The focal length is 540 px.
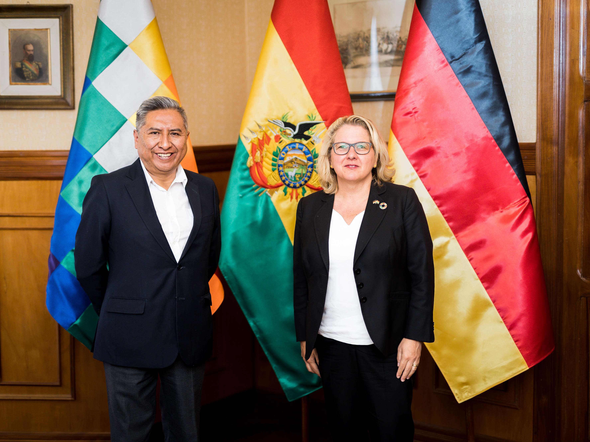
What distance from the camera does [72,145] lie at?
2.06 m

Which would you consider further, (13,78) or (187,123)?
(13,78)

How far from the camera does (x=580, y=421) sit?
7.36ft

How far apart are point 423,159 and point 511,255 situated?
1.57ft

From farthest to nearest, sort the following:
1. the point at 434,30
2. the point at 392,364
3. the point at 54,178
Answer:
the point at 54,178 > the point at 434,30 > the point at 392,364

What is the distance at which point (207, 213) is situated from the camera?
5.88ft

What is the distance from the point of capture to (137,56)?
2087 millimetres

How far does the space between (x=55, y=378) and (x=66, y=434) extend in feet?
0.90

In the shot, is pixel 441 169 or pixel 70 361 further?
pixel 70 361

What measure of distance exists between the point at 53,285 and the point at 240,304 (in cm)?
74

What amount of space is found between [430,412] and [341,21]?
194 centimetres

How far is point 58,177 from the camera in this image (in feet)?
7.93

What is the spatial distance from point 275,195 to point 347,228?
58cm

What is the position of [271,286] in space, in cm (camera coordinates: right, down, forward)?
(-10, 27, 222)

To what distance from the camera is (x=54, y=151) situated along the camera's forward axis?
2.40m

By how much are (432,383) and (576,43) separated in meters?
1.61

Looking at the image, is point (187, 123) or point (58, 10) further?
point (58, 10)

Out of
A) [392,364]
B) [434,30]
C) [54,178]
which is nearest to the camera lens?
[392,364]

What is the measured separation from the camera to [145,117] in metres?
1.73

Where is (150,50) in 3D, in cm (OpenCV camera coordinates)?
(-57, -67, 210)

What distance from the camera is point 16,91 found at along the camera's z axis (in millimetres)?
2384

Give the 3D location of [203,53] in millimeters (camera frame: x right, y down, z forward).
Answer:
(-474, -866, 2757)

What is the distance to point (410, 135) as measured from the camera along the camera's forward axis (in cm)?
207
